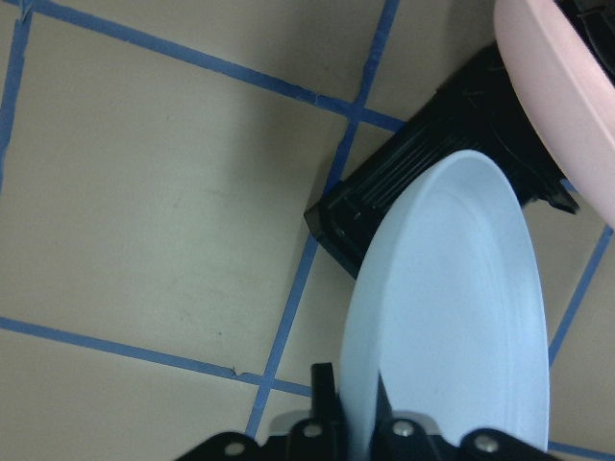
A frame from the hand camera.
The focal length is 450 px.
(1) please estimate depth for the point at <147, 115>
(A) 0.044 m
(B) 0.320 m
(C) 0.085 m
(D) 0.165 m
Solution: (B)
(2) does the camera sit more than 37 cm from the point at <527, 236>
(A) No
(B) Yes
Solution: (A)
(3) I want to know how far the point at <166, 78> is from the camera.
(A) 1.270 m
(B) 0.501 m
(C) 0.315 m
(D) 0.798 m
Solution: (C)
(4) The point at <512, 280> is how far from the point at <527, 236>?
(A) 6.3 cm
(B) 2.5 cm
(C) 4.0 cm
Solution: (B)
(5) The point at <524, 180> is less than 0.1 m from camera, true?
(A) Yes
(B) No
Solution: (B)
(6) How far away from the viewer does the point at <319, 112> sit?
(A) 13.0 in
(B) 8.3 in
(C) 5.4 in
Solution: (A)
